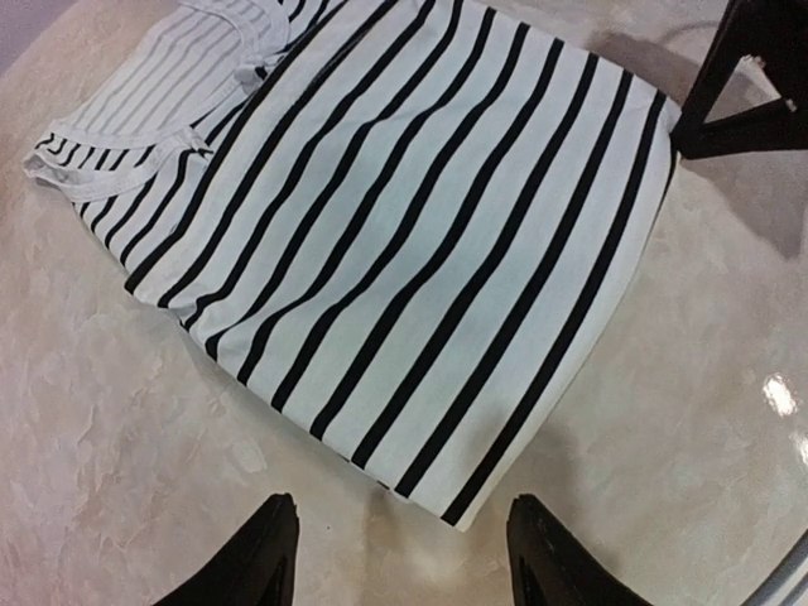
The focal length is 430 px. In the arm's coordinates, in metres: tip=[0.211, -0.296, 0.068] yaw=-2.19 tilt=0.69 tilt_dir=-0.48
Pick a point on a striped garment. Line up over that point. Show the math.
Striped garment: at (397, 227)
Where the gripper would land: (420, 476)
Offset right in the picture ≈ -0.009 m
Offset up in the picture ≈ 0.099 m
Picture right, in the arm's axes = (cos(yaw), sin(yaw)) = (cos(-2.19), sin(-2.19)) = (-0.580, -0.814)
Picture up, in the arm's axes = (-sin(yaw), cos(yaw)) = (0.814, -0.580)
Move = offset right × picture right + offset up × picture up = -0.009 × (-0.580, -0.814) + 0.099 × (0.814, -0.580) = (0.086, -0.050) m
Goal = tip + move = (0.211, -0.296) + (0.086, -0.050) = (0.297, -0.346) m
Length of the move = √(0.086² + (-0.050)²) = 0.099 m
Lined up before moving (within 0.02 m)? 0.099 ≥ 0.02, so no
